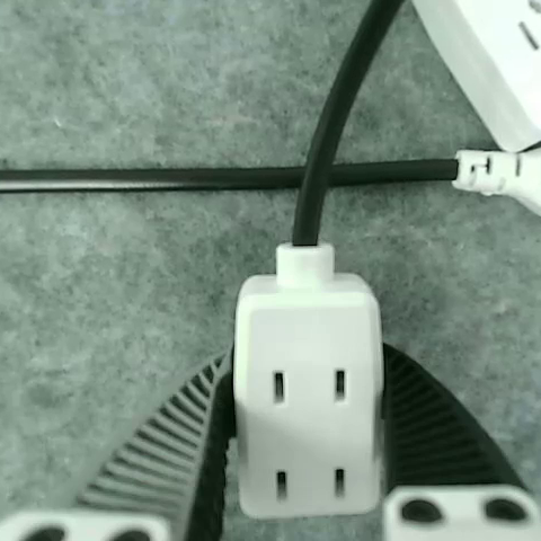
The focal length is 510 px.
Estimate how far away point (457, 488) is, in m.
0.08
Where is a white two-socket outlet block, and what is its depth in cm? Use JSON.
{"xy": [308, 340], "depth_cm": 10.1}
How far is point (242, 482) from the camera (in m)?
0.10
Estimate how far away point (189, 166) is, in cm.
12.3
